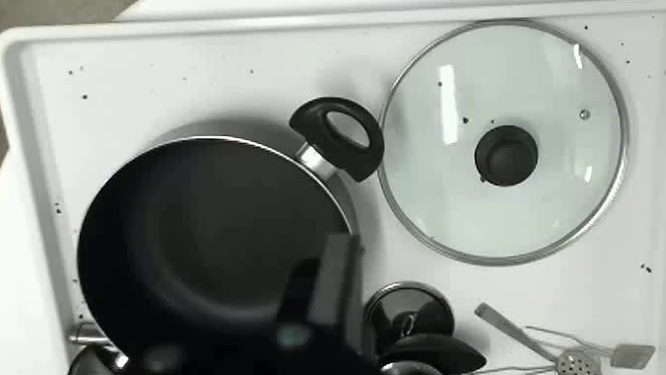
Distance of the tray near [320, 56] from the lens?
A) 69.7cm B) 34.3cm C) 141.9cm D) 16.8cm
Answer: A
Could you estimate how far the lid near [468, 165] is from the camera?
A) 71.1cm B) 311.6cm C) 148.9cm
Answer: A
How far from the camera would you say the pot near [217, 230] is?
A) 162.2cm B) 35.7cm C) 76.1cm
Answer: C
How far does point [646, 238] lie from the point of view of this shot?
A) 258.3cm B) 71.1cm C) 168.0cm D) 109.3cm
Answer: B
